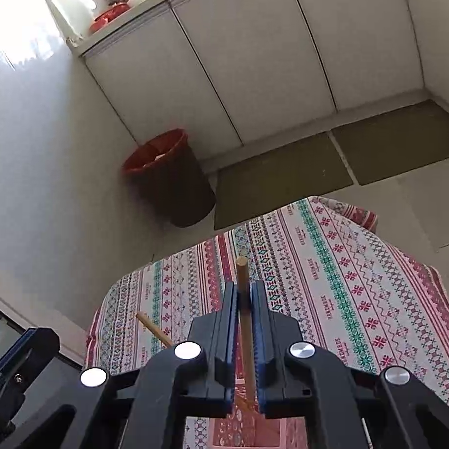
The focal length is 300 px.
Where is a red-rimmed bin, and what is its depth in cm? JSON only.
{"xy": [164, 170], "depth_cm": 97.7}
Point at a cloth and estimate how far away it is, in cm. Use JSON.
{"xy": [361, 299], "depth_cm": 38.5}
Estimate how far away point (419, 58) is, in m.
0.926
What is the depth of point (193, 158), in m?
1.059
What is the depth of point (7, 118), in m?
0.570
